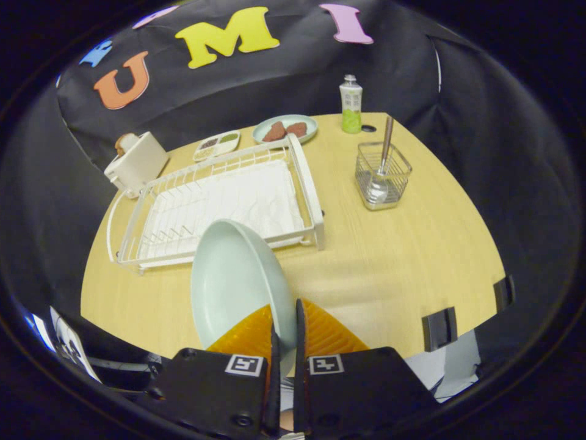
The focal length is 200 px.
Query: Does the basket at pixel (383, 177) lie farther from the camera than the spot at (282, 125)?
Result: no
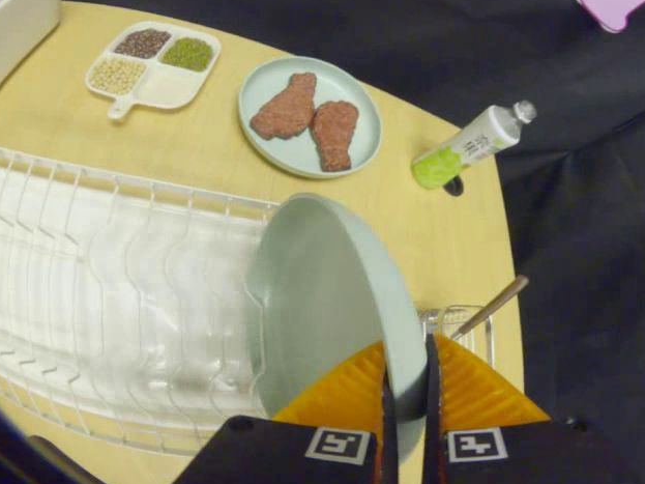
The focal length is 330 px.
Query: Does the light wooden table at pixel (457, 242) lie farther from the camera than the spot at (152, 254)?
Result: yes
